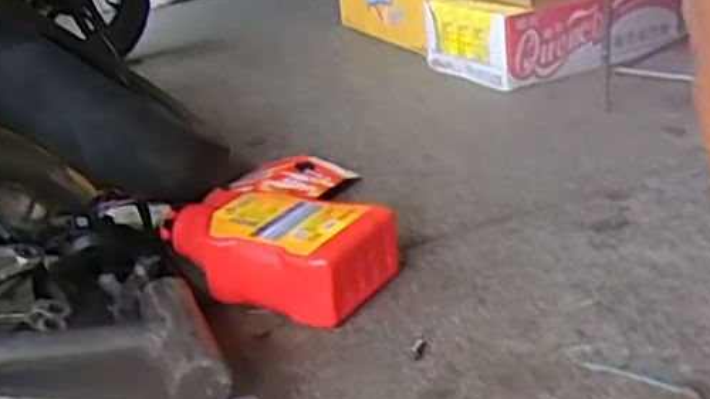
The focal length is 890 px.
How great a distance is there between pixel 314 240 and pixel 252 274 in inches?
2.41

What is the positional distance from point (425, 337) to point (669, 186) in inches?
15.18

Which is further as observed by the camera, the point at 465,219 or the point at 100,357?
the point at 465,219

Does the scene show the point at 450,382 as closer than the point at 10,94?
Yes

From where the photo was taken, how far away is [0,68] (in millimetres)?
798

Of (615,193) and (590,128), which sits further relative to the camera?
(590,128)

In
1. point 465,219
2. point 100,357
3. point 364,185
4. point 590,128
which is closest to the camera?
point 100,357

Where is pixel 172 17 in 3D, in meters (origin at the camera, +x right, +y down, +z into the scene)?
(-0.539, -0.537, 2.602)

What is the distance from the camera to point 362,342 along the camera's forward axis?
717 millimetres

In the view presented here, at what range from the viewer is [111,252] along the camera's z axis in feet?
2.738

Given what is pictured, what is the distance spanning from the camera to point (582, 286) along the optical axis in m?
0.777

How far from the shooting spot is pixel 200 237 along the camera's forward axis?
0.799m

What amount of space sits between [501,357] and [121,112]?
1.375 ft

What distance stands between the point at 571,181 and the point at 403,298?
0.320m

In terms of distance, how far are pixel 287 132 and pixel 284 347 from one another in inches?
22.78

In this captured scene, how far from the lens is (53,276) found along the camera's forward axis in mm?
854

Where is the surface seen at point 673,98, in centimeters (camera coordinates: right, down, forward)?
(43.8, -13.9, 124.5)

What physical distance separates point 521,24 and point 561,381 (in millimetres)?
803

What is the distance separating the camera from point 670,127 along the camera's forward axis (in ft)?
3.742

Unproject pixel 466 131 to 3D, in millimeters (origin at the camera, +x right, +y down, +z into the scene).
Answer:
(152, -93, 1223)

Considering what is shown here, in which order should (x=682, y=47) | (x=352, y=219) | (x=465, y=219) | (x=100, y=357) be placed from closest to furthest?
(x=100, y=357)
(x=352, y=219)
(x=465, y=219)
(x=682, y=47)

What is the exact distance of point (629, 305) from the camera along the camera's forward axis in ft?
2.408

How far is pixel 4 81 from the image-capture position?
0.800m
